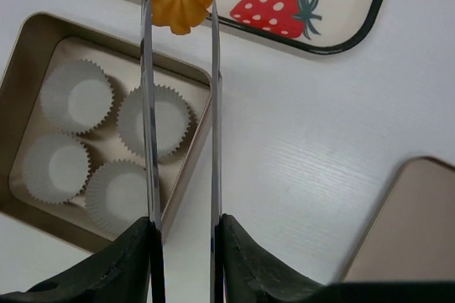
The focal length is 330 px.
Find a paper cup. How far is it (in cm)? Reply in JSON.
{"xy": [76, 93], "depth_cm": 33.8}
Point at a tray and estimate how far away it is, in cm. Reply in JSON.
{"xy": [50, 41], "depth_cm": 32.9}
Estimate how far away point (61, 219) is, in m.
0.345
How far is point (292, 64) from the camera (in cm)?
31.9
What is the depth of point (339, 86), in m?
0.315
